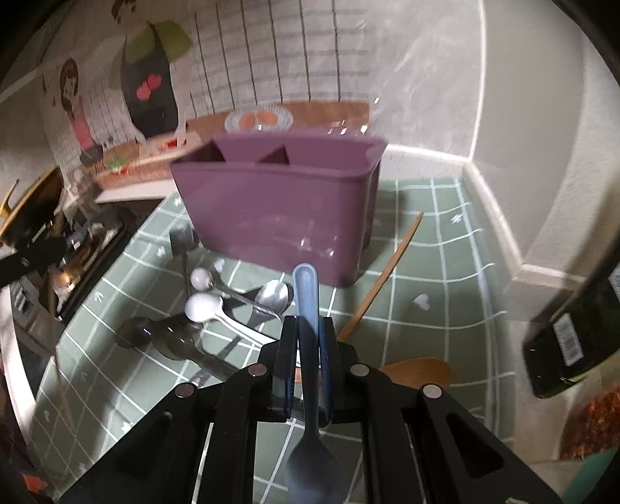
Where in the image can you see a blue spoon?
(306, 294)

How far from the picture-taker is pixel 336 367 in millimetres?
80

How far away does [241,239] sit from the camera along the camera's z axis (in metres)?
0.211

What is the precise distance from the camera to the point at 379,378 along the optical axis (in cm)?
7.2

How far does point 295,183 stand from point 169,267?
0.192 m

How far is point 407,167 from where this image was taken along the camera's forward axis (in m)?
0.291

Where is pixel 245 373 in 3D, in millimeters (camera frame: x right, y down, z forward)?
(-22, 39, 74)

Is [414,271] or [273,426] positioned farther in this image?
[414,271]

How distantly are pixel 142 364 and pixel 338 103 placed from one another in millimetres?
370

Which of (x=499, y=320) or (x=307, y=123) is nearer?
(x=499, y=320)

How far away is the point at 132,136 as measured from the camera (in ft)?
1.213

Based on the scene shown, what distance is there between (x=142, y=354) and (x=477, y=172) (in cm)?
42.4

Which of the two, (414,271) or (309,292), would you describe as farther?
(414,271)

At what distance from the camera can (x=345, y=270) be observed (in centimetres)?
18.8

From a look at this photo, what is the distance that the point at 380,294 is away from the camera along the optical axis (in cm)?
19.7

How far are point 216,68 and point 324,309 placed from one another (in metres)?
0.367

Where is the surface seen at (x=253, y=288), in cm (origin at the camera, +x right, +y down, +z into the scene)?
(-5.1, 2.4, 21.3)

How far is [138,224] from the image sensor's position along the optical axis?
31.6 cm
